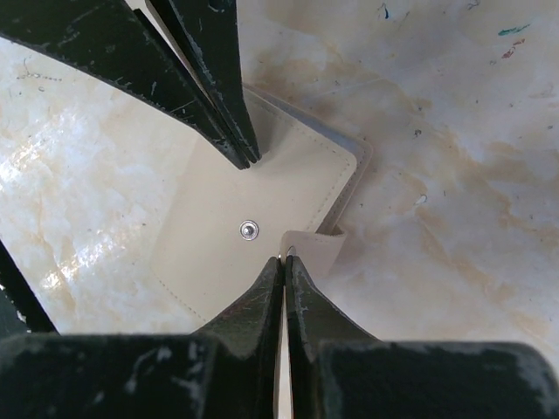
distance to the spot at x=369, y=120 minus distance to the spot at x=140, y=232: -2.0 inches
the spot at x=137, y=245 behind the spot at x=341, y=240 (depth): 2.3 inches
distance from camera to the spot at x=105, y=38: 3.1 inches
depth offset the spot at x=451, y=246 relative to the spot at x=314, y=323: 3.6 inches
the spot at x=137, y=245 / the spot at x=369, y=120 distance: 5.9 inches
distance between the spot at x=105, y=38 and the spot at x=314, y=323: 2.9 inches
